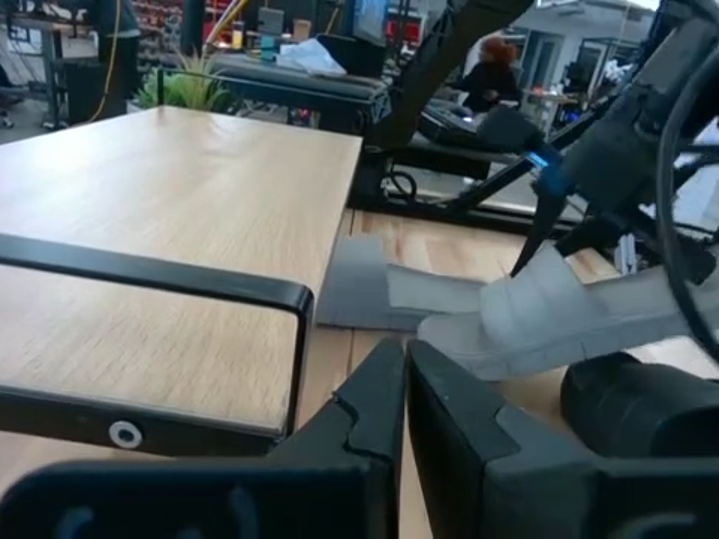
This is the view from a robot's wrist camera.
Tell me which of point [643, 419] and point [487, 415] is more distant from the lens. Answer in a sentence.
Point [643, 419] is more distant.
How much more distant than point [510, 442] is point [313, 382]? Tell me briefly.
Estimated 225 millimetres.
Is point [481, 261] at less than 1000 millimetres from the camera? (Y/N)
Y
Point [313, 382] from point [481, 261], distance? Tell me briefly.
~309 millimetres
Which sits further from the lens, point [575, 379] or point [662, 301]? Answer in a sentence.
Point [575, 379] is further away.
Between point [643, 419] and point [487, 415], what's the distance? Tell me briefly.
Roughly 250 millimetres.
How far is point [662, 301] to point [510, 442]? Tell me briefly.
Best guess: 235 millimetres.
